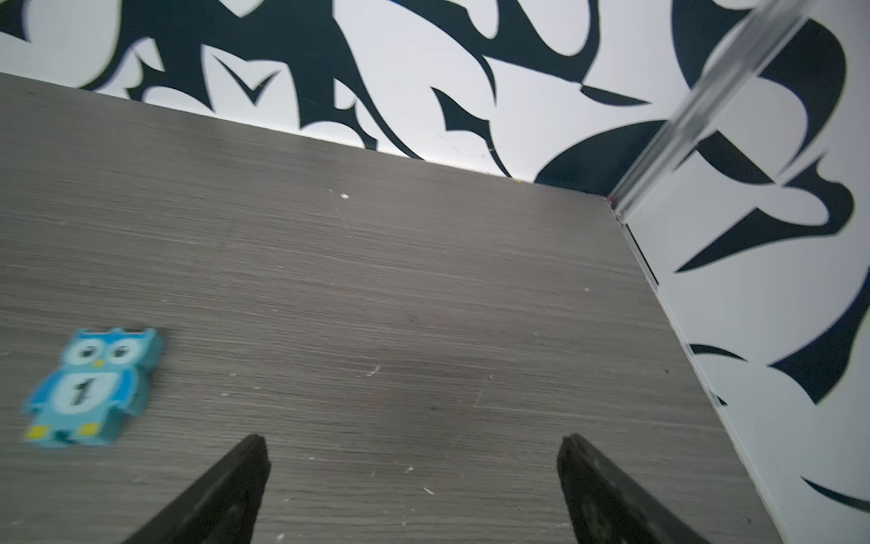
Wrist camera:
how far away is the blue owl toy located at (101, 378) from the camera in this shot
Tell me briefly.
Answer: The camera is 7.9 inches from the blue owl toy located at (101, 378).
